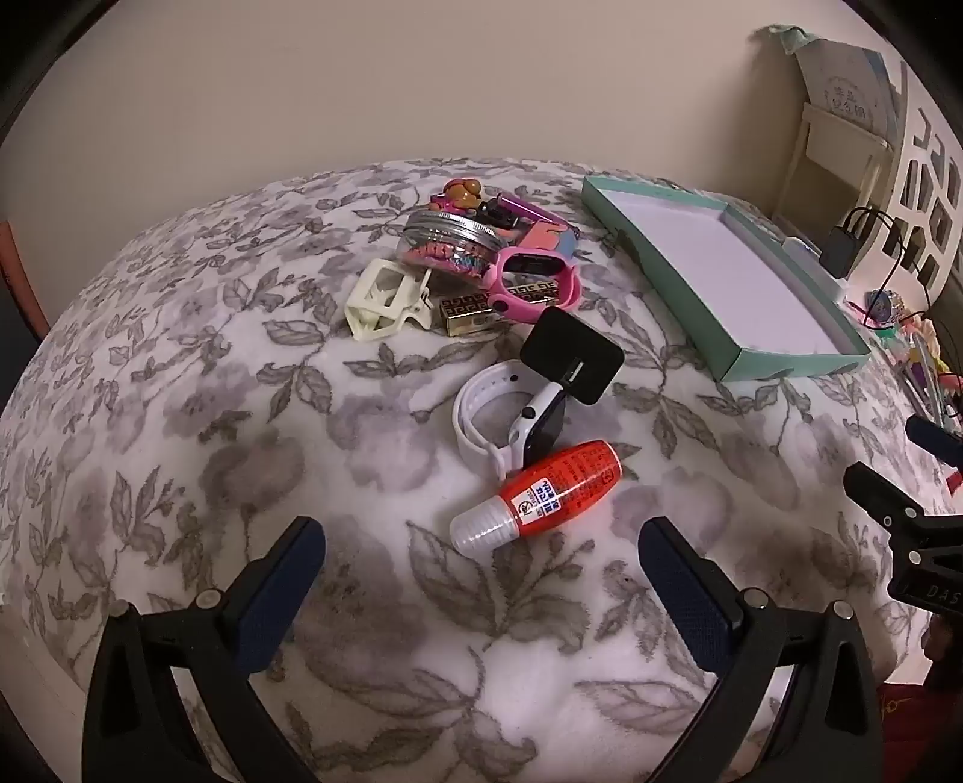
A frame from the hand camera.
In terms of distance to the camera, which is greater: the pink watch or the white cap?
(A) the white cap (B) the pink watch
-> (B)
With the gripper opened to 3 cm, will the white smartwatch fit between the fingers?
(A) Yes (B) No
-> (B)
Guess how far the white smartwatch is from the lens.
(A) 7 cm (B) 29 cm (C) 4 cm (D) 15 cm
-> (D)
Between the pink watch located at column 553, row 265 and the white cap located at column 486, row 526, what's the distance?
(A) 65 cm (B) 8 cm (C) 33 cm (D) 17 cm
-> (D)
